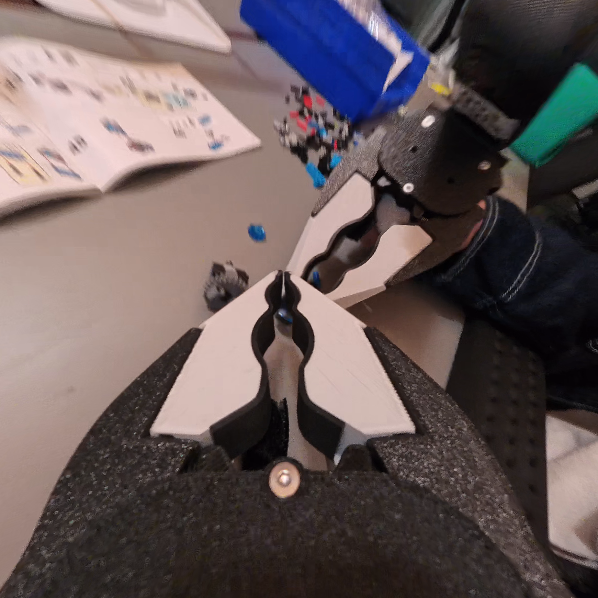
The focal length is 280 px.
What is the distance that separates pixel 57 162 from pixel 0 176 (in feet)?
0.110

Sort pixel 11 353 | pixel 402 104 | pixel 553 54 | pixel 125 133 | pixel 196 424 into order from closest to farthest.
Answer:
pixel 196 424 < pixel 553 54 < pixel 11 353 < pixel 125 133 < pixel 402 104

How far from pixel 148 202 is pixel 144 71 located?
0.172 m

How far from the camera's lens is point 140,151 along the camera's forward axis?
20.1 cm

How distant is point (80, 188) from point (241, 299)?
149 millimetres

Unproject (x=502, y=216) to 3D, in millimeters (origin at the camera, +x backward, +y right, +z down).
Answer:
(-271, 192, -78)

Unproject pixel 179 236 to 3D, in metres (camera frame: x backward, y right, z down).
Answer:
(-0.199, -0.088, -0.046)

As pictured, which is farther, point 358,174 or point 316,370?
point 358,174

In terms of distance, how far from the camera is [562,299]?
28.1 centimetres

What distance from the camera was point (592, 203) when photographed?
3567 millimetres

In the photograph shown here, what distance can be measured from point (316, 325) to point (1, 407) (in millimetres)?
141

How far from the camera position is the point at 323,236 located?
185 mm

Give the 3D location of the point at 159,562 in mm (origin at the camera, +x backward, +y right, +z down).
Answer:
(-41, -21, 40)

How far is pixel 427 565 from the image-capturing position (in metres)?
0.042

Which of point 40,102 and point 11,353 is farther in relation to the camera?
point 40,102

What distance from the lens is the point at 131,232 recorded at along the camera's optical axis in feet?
0.598

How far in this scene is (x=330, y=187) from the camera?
18.7 cm

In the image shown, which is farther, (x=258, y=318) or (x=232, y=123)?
(x=232, y=123)

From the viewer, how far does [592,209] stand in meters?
3.520

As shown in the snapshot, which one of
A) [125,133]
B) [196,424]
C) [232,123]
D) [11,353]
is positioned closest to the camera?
[196,424]

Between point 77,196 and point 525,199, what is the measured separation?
1020mm

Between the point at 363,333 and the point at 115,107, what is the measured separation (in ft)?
0.853

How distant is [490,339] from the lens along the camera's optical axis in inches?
11.58
